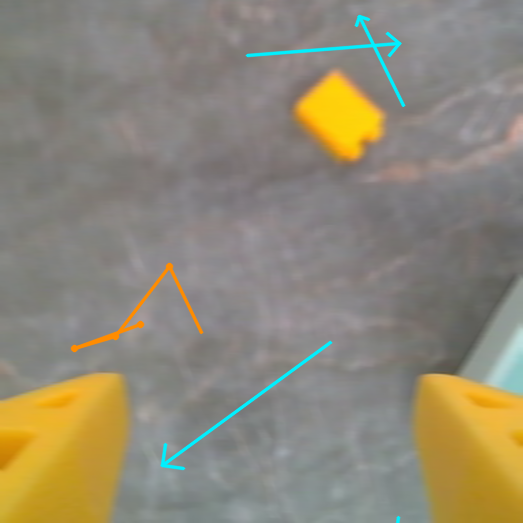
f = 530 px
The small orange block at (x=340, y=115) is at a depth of 0.287m.
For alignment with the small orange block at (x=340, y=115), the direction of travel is right.
